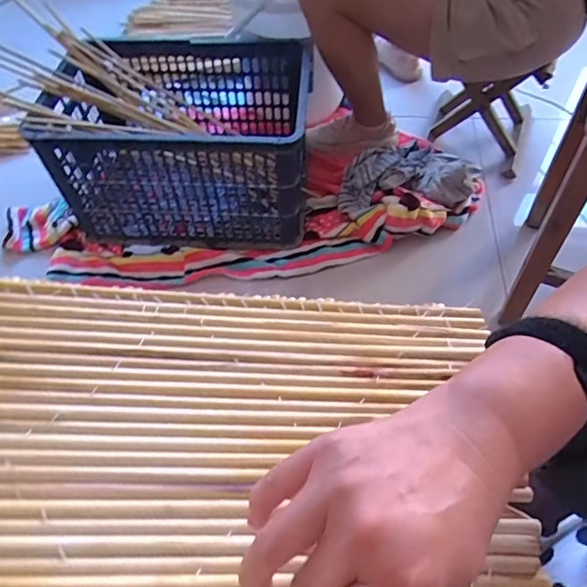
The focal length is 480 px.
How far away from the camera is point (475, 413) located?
0.741ft

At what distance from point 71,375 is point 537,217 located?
3.163ft

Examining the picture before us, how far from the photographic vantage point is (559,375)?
24.0cm

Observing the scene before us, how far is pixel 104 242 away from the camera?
1016 mm

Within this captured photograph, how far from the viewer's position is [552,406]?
23.3 cm

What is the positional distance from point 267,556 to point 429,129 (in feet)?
3.71

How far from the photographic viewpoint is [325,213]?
1.04 meters

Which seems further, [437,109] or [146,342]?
[437,109]

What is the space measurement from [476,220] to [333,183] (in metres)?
0.32

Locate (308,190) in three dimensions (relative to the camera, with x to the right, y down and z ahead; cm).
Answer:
(3.5, -23.1, 107.4)

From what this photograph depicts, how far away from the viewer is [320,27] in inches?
35.04

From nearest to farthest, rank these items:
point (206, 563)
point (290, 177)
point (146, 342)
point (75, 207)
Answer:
point (206, 563), point (146, 342), point (290, 177), point (75, 207)

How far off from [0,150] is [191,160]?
69.8 cm

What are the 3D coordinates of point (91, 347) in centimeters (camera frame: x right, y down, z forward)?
(-14.1, 3.8, 33.3)

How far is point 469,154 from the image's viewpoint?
3.715 feet

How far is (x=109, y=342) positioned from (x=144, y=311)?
33mm

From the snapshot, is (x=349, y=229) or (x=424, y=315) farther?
(x=349, y=229)

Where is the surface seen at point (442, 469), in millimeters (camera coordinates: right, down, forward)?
(65, 77, 209)

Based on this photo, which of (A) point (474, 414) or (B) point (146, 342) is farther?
(B) point (146, 342)

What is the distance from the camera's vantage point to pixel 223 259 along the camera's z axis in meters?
0.97

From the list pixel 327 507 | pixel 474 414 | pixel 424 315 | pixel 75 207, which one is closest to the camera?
pixel 327 507

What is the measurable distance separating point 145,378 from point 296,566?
170mm

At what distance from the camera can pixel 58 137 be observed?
813mm
